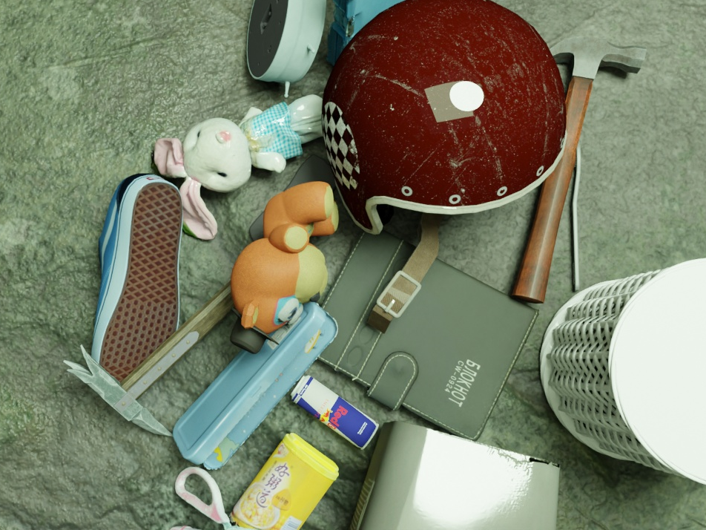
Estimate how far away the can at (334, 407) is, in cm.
71.9
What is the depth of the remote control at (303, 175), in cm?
76.1
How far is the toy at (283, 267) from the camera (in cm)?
66.6
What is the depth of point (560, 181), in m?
0.717
